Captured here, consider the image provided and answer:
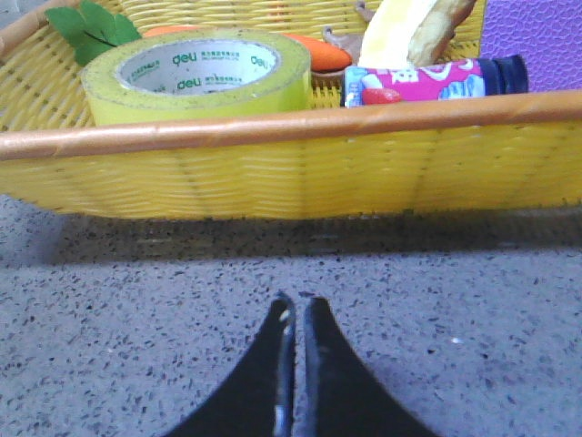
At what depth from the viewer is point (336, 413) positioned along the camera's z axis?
0.067 metres

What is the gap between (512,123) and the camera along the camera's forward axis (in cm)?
13.7

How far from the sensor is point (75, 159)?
15.2 centimetres

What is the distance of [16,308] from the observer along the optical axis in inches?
7.00

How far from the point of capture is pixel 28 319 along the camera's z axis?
0.568 feet

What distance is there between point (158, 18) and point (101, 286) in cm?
27.1

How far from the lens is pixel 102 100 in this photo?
19.0 cm

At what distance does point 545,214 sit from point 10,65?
0.910ft

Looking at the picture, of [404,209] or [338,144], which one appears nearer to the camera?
[338,144]

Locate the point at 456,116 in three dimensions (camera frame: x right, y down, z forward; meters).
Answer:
(0.049, -0.028, 0.135)

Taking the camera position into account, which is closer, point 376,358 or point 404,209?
point 376,358

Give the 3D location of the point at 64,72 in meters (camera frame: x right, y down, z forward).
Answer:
(-0.142, -0.084, 0.277)

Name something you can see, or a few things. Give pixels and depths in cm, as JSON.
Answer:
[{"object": "tape", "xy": [201, 75], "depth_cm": 26.5}]

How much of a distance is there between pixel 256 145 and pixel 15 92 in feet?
0.536

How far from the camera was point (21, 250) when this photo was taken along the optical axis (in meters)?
0.204

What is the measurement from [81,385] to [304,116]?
0.116 metres

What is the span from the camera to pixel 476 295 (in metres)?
0.171

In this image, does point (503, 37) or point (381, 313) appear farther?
point (503, 37)
